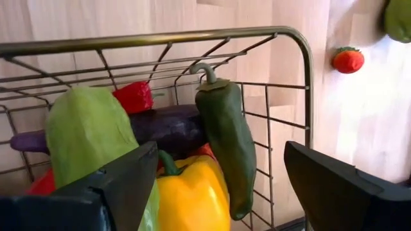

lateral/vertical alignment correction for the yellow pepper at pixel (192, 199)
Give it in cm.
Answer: 1.9 cm to the left / 5.1 cm down
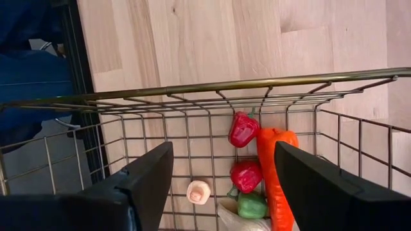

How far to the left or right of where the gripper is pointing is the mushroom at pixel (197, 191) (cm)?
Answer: 2.0 cm to the left
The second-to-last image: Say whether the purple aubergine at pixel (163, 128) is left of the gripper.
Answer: yes
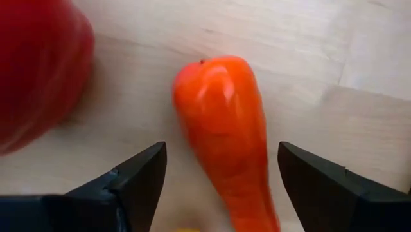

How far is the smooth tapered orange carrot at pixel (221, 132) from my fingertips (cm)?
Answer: 1.3 cm
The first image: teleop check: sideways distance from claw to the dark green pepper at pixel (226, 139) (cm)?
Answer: 0.6 cm to the right
